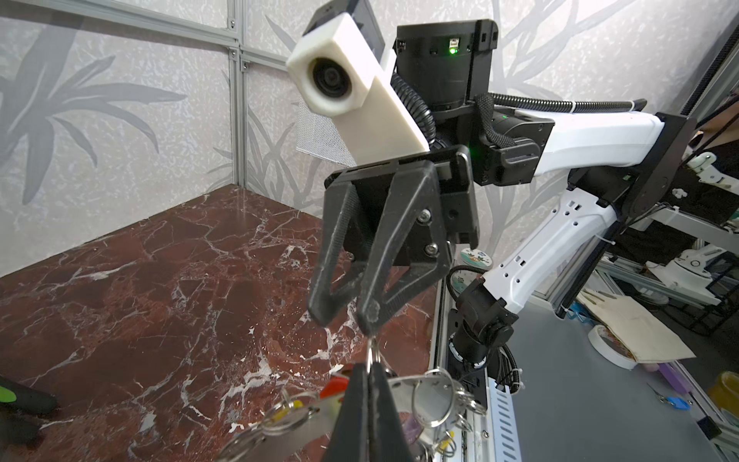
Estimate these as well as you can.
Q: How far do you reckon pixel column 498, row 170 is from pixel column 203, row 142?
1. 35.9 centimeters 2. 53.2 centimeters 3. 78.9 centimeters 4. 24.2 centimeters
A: 3
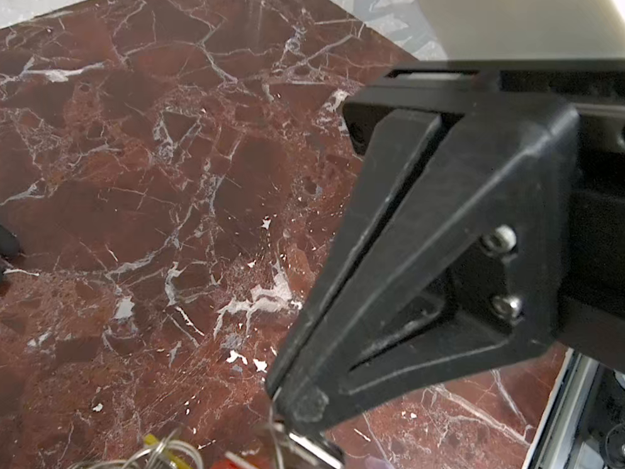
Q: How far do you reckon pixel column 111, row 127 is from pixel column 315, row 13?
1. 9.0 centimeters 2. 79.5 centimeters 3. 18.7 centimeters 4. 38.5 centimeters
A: 4
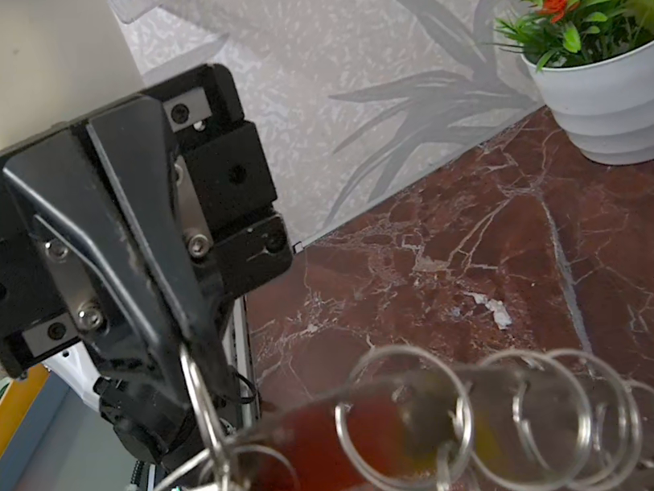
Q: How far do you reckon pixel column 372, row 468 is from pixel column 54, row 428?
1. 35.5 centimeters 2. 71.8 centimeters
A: 2
